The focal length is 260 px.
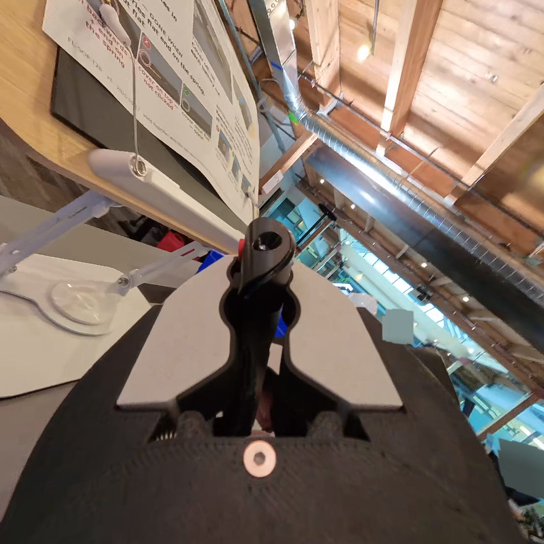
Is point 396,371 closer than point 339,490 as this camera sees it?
No

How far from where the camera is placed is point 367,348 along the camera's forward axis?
0.252 ft

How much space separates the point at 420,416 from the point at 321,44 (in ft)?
14.86

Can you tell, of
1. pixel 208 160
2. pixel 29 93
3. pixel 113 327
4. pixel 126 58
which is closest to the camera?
pixel 29 93

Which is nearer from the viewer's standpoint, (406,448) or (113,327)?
(406,448)

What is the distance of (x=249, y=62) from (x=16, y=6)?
5802 mm

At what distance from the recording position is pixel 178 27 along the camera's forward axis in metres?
0.22

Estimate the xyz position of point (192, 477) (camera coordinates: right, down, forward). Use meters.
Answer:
(-0.014, 0.037, 0.045)

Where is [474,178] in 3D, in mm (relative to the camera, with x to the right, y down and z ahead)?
(2290, -1053, 3126)

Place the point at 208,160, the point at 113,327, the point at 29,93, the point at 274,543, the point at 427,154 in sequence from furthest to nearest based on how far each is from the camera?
the point at 427,154 > the point at 113,327 > the point at 208,160 > the point at 29,93 > the point at 274,543

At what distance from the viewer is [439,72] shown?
2.94m

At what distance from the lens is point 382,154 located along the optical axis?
4141 millimetres

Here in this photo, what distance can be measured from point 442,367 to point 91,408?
0.19 m

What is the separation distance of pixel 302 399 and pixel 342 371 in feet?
0.04

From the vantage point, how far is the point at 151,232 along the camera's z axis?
2.92 m

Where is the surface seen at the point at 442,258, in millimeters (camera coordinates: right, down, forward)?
(2526, -184, 4031)

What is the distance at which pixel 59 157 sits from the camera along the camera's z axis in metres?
0.13

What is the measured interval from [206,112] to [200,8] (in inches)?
3.87

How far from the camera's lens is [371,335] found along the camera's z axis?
82 millimetres

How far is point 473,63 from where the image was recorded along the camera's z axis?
2644mm

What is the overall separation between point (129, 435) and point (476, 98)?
396.9cm

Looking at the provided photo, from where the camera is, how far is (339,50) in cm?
377.5

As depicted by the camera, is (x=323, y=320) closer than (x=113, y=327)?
Yes
